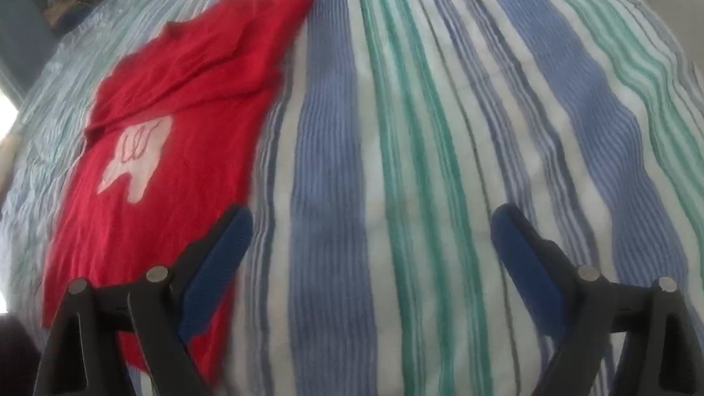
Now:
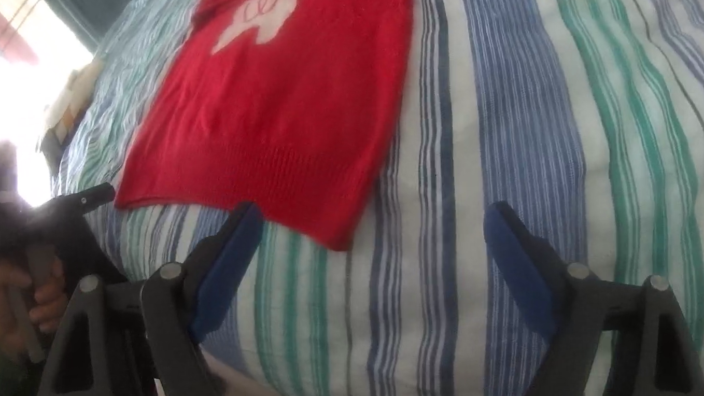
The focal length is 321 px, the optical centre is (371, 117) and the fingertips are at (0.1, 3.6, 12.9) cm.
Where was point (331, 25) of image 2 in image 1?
[181, 205]
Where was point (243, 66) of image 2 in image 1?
[118, 225]
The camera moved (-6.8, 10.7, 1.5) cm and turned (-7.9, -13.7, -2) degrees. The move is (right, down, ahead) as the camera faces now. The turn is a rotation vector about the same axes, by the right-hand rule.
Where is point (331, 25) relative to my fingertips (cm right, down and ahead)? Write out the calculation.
Match in image 1: (181, 205)
Lens distortion: too large to triangulate
Depth ≈ 24.6 cm
Right of the camera ≈ -3.2 cm
Down from the camera ≈ -7.3 cm
From the fingertips = (right, down, depth) − fingertips = (-3.2, -7.3, 24.6) − (0.1, 3.6, 12.9) = (-3.3, -10.9, 11.7) cm
Between the fingers? no
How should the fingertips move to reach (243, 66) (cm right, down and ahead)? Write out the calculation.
Match in image 1: (118, 225)
Lens distortion: too large to triangulate
Depth ≈ 26.9 cm
Right of the camera ≈ -11.5 cm
Down from the camera ≈ -4.6 cm
From the fingertips = (right, down, depth) − fingertips = (-11.5, -4.6, 26.9) − (0.1, 3.6, 12.9) = (-11.6, -8.2, 14.0) cm
Between the fingers? no
